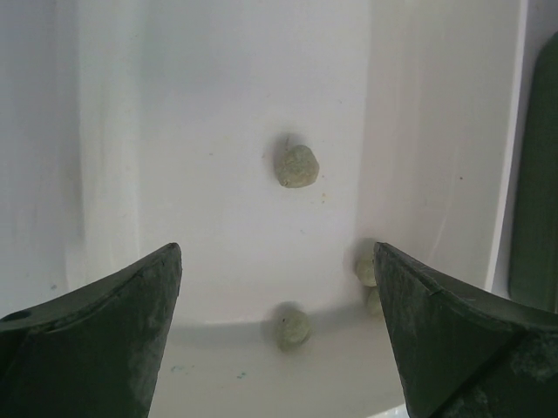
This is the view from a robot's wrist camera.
| range to the point at x=74, y=220 | 9 inches |
| true distance the point at x=62, y=363 to the point at x=376, y=362 | 10 inches |
| the point at x=248, y=246 vs the point at x=394, y=321 closest | the point at x=394, y=321 |
| the point at x=376, y=362 depth (from camera) | 11 inches |
